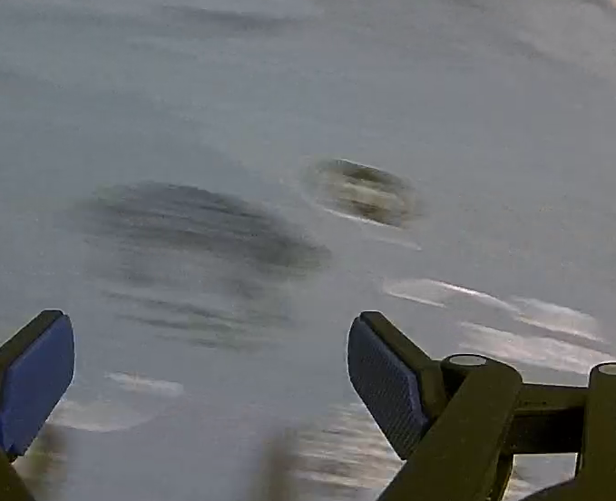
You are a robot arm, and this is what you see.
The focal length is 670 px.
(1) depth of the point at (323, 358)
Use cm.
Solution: 23.5 centimeters
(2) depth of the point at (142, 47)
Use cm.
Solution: 26.9 centimeters
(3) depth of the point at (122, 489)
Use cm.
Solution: 18.9 centimeters
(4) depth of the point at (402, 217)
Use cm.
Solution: 27.6 centimeters
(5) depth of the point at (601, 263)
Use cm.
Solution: 30.3 centimeters
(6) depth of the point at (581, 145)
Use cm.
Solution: 33.2 centimeters
